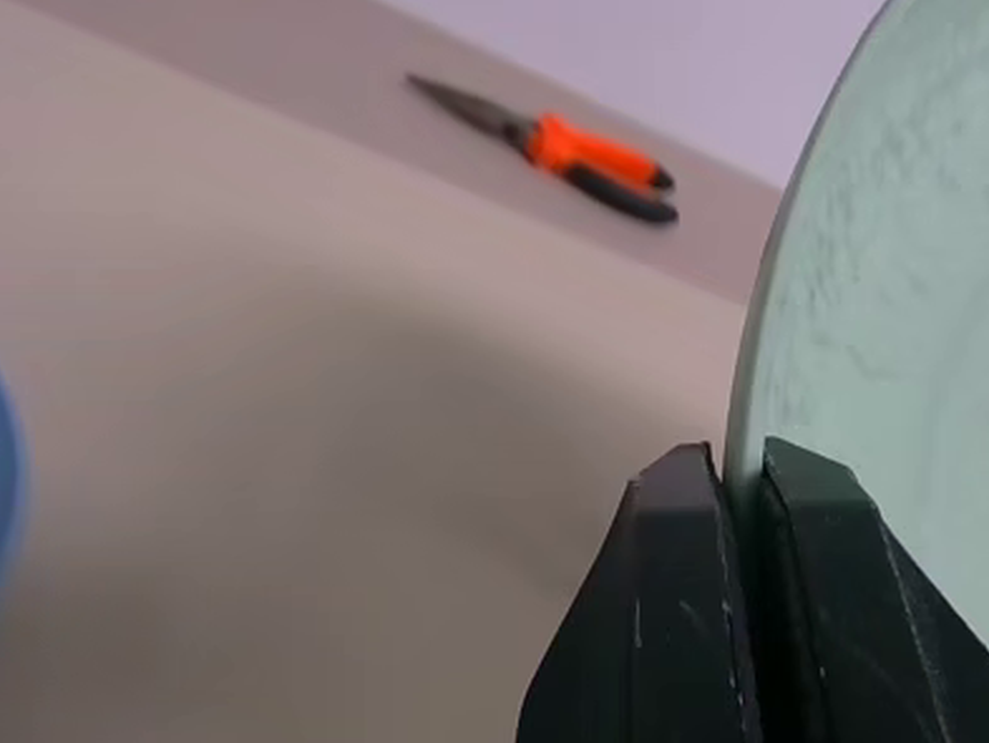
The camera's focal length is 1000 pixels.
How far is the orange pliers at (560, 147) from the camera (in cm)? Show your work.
Physical span ≈ 15.4 cm
Endpoints: (417, 76), (665, 200)
Span in pixels = sqrt((665 - 417)^2 + (200 - 76)^2) = 277 px
Distance = focal length * physical span / span in pixels = 1000 * 15.4 / 277 = 55.6 cm
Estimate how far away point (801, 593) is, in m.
0.073
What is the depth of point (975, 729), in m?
0.064
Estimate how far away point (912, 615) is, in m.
0.070
